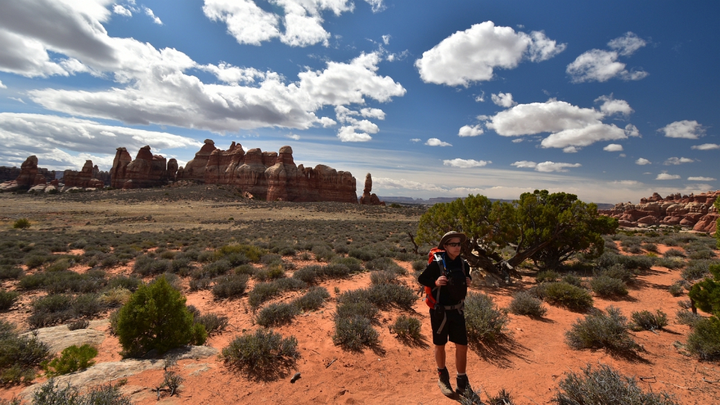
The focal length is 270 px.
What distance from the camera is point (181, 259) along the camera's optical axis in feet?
39.4

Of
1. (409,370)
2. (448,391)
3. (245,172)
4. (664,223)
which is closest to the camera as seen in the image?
(448,391)

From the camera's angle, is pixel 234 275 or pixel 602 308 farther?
pixel 234 275

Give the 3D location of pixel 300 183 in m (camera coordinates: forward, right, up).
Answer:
(72.06, -15.93, 5.15)

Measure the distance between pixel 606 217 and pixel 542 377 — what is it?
35.4ft

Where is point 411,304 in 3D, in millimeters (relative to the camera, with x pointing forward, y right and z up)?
(7527, 1433, -2827)

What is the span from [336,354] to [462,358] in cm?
238

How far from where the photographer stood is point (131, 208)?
4359cm

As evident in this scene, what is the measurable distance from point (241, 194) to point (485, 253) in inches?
2808

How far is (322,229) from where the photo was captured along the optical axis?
26297 millimetres

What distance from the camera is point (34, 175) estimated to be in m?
78.8

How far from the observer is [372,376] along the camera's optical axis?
4.50 meters

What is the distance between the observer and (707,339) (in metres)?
4.48

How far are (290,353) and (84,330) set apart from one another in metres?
4.31

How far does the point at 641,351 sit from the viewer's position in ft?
16.0

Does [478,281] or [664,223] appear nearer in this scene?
[478,281]

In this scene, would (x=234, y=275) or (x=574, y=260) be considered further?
(x=574, y=260)

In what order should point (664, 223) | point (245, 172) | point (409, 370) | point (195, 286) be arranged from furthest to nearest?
point (245, 172), point (664, 223), point (195, 286), point (409, 370)

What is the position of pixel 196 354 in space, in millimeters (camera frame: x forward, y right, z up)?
(4699, -2827, -2629)

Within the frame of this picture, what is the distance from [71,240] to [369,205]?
5147 cm

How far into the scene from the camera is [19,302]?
296 inches

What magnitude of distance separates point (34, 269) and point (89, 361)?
11.2 meters

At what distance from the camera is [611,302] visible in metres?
7.97
